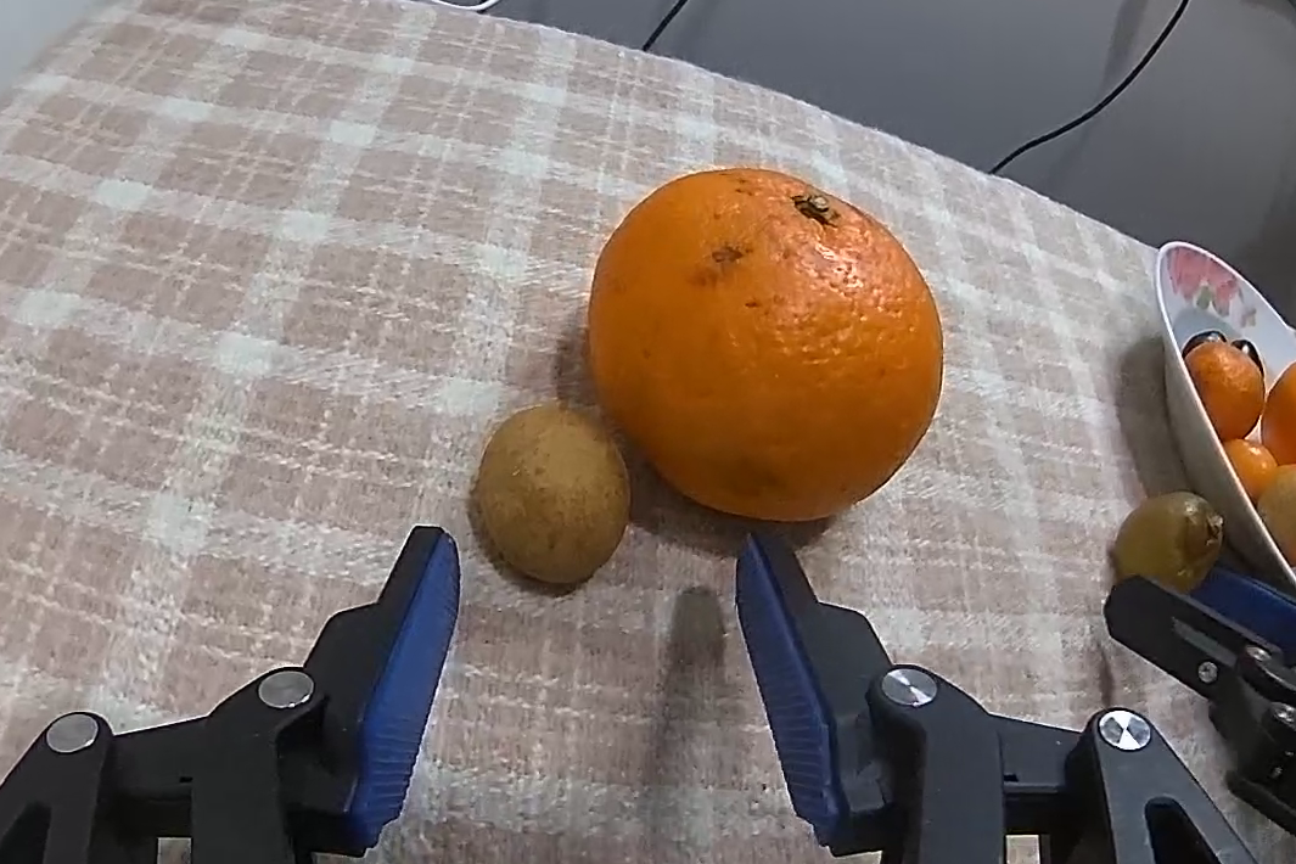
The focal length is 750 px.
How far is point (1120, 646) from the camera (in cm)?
15.7
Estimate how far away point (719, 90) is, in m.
0.248
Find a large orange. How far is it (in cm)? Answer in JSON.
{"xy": [763, 341], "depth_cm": 11.8}
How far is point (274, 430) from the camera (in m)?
0.134
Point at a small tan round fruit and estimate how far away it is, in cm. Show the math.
Position in the image: (551, 494)
Edges: (525, 579), (582, 406)
Size in pixels = sqrt((582 - 525)^2 + (579 - 406)^2) = 182 px
Physical size ≈ 3.1 cm
Depth = focal length * physical size / size in pixels = 750 * 3.1 / 182 = 12.8 cm
